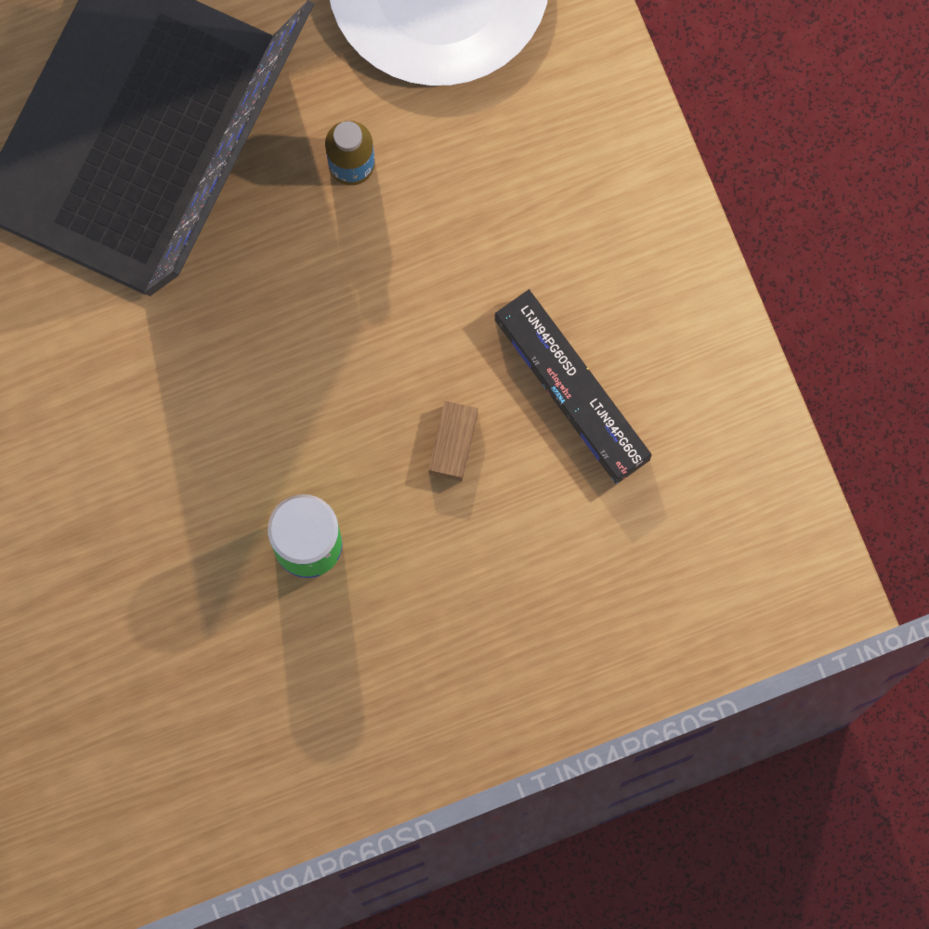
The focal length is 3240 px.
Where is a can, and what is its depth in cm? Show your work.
Location: (305, 535)
Endpoints: (271, 545), (338, 527)
Size in pixels = sqrt((338 - 271)^2 + (545 - 527)^2) = 69 px
Actual size: about 7.2 cm
Distance from the camera = focal length * actual size / size in pixels = 3240 * 7.2 / 69 = 338.1 cm
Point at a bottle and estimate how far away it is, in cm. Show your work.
Location: (349, 152)
Endpoints: (327, 156), (372, 149)
Size in pixels = sqrt((372 - 327)^2 + (156 - 149)^2) = 46 px
Actual size: about 4.9 cm
Distance from the camera = focal length * actual size / size in pixels = 3240 * 4.9 / 46 = 345.1 cm
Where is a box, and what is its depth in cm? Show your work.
Location: (572, 386)
Endpoints: (510, 302), (634, 470)
Size in pixels = sqrt((634 - 510)^2 + (470 - 302)^2) = 209 px
Actual size: about 22.7 cm
Distance from the camera = focal length * actual size / size in pixels = 3240 * 22.7 / 209 = 351.9 cm
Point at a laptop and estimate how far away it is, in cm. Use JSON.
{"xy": [137, 133], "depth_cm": 356.6}
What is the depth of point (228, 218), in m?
3.561
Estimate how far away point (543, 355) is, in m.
3.493
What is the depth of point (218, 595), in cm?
348.7
